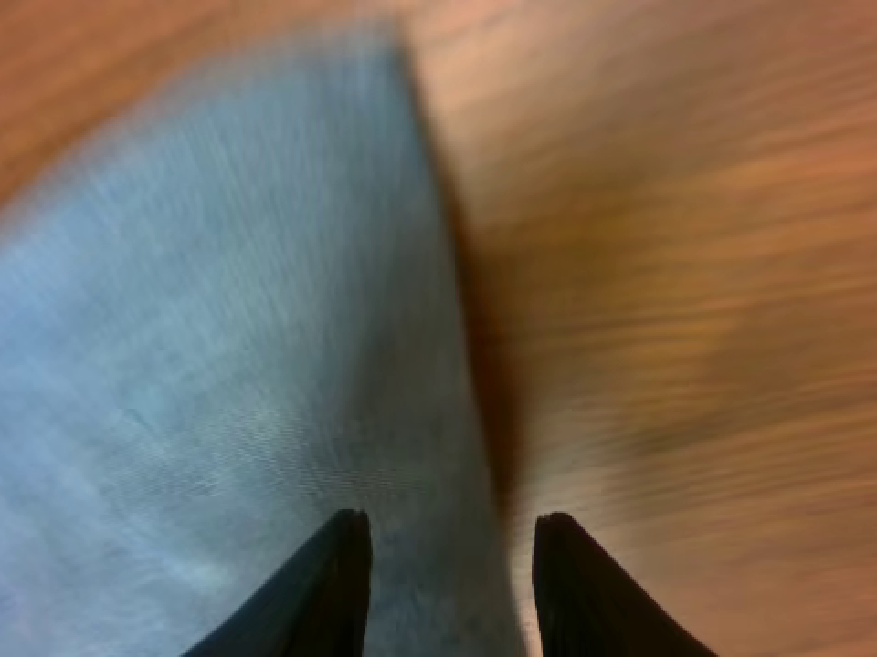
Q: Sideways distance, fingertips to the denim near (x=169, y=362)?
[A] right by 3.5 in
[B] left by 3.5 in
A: B
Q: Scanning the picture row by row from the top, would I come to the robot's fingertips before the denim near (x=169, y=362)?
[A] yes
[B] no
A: B
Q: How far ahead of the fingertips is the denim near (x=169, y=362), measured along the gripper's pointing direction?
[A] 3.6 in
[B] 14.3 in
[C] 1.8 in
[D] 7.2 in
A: A
